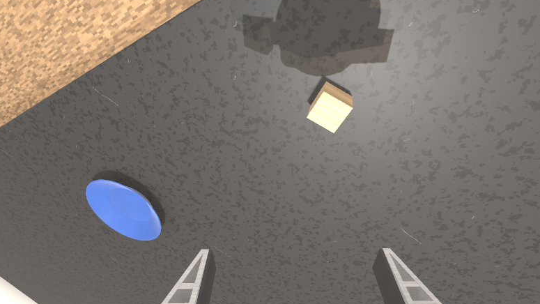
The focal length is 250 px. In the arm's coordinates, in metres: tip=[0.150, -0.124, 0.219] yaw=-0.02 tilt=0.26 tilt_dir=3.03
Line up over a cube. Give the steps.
Cube: pixel (330, 107)
Spot straight below the gripper: (326, 103)
Gap right in the image ≈ 0.005 m
Gap up in the image ≈ -0.004 m
Image right, in the arm's axes = (cos(yaw), sin(yaw)) = (cos(-0.02), sin(-0.02)) = (1.000, -0.020)
Image up, in the arm's axes = (-sin(yaw), cos(yaw)) = (0.020, 1.000)
Move = gap right × image right + gap up × image up = 0.005 × (1.000, -0.020) + (-0.004) × (0.020, 1.000) = (0.005, -0.004) m
New position = tip + move = (0.150, -0.124) + (0.005, -0.004) = (0.155, -0.128) m
Length of the move = √(0.005² + (-0.004)²) = 0.006 m
Lined up already (within 0.02 m)? 0.006 < 0.02, so yes
